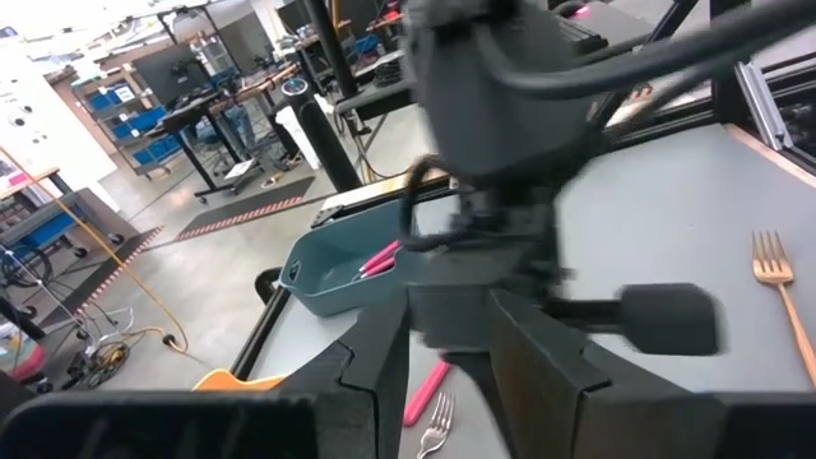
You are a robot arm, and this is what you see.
[request] is the gold fork at (772, 265) more right than the gripper fingers
Return a boolean.
[reply] True
[request] The gold fork at (772, 265): still ahead of the fingertips after they advance 0.54 m in the direction they face? Return a boolean.
[reply] False
